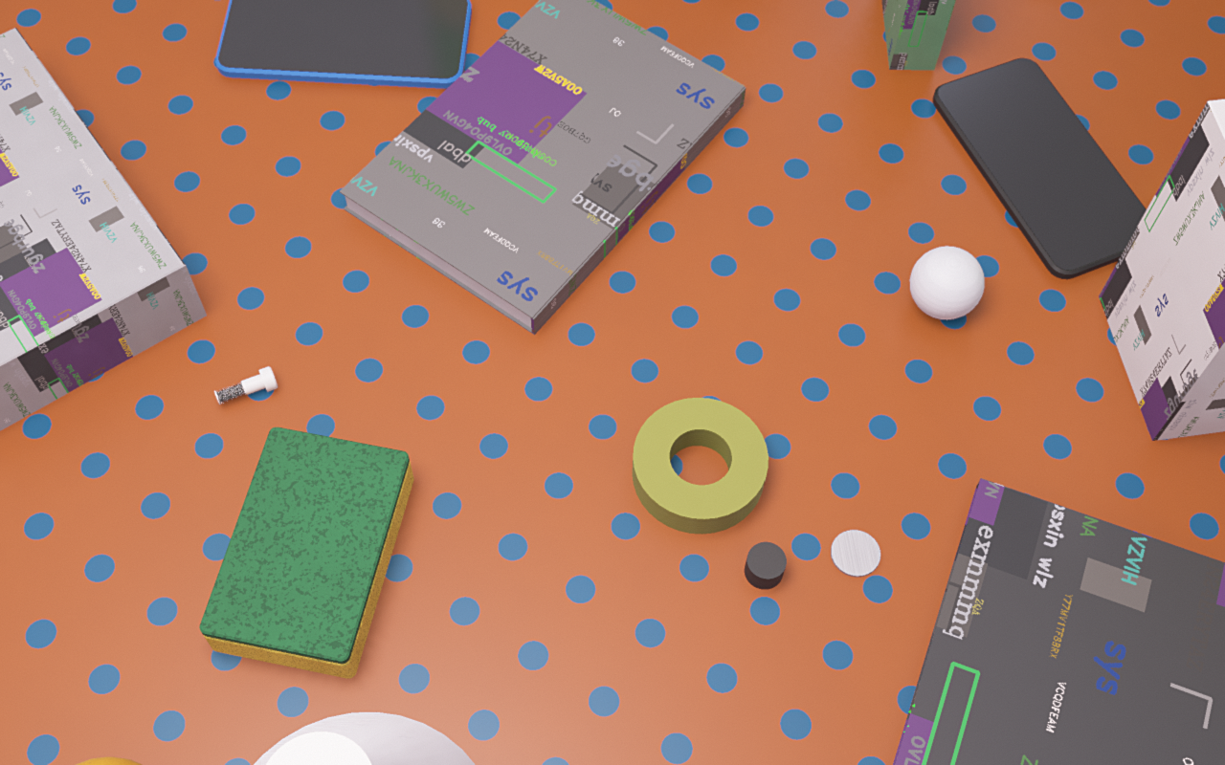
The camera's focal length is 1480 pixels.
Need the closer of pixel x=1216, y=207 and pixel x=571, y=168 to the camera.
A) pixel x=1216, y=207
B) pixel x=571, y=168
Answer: A) pixel x=1216, y=207
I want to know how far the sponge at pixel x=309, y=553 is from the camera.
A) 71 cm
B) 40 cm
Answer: A) 71 cm
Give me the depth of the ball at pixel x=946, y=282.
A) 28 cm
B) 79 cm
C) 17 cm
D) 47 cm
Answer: B) 79 cm
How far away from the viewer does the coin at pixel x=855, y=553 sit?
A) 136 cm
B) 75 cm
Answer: B) 75 cm
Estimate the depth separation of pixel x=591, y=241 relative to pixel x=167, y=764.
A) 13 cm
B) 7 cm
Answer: A) 13 cm
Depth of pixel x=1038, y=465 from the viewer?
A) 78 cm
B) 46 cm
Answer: A) 78 cm
